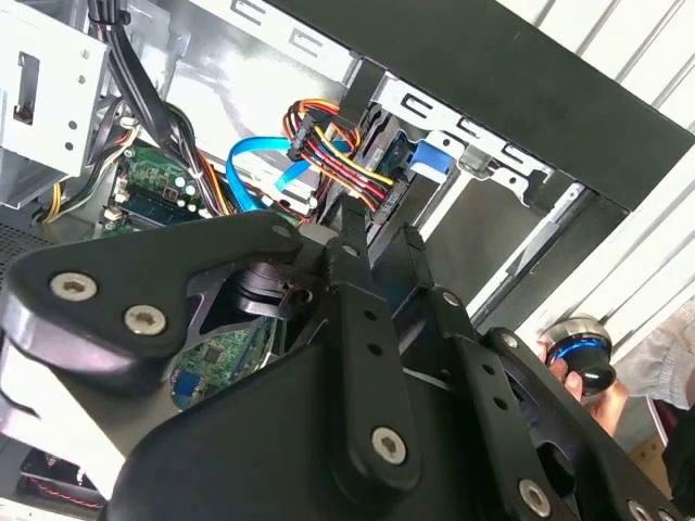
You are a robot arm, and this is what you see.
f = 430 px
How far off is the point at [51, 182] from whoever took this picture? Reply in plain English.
It's roughly 0.229 m from the lens.

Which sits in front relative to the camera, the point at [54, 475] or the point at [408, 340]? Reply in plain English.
The point at [408, 340] is in front.

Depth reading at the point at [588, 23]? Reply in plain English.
It's 0.297 m away.

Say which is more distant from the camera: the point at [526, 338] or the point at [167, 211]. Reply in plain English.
It's the point at [526, 338].

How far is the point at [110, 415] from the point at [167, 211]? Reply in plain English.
Estimated: 0.306 m.

